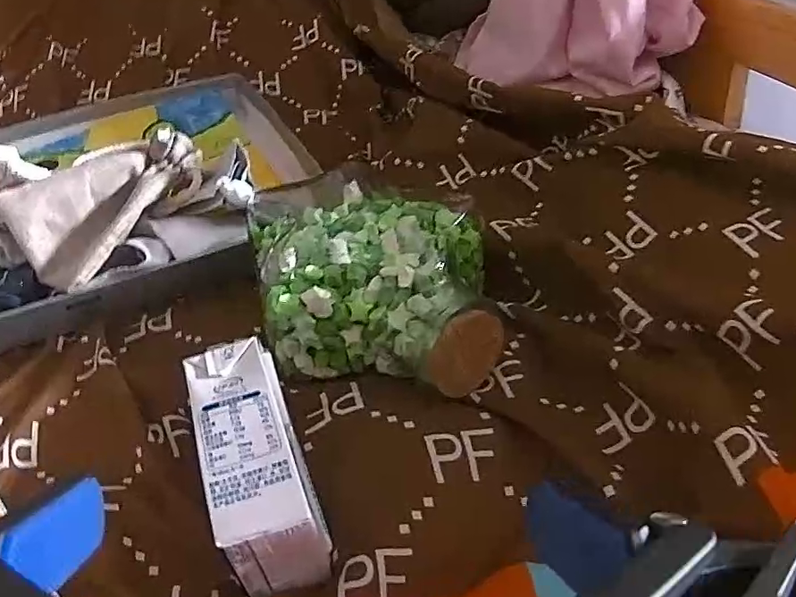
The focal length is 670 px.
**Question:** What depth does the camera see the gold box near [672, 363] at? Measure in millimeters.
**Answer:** I can't see the gold box here.

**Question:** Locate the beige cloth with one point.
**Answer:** [67, 222]

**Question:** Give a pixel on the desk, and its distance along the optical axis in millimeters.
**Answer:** I can't tell, because I don't see any desk.

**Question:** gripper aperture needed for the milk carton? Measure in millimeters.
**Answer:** Around 42 millimeters across.

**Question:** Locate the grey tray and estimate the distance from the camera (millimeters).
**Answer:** [67, 316], 391 millimeters

